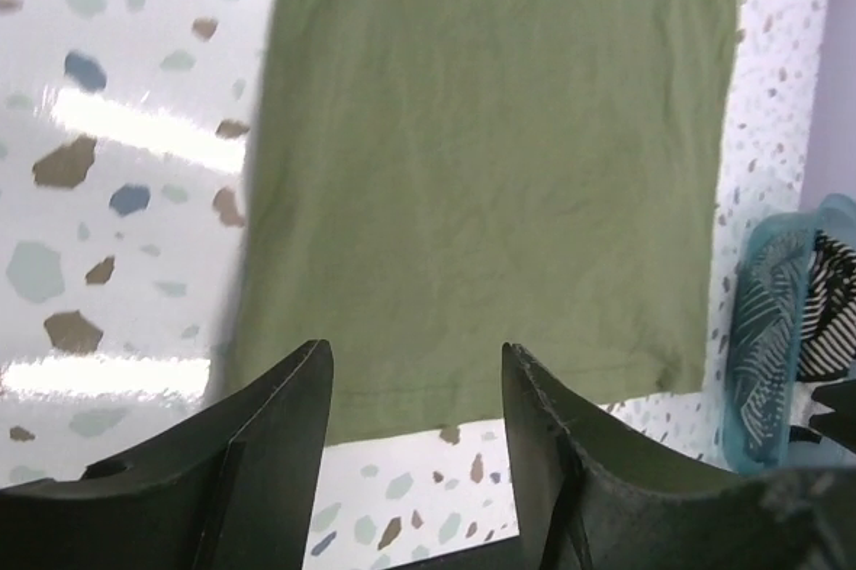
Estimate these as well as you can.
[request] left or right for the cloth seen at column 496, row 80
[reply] right
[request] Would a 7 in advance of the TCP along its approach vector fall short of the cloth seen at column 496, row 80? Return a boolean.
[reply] true
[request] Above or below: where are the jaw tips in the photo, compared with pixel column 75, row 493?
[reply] above
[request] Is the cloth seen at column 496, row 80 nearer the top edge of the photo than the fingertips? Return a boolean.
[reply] true
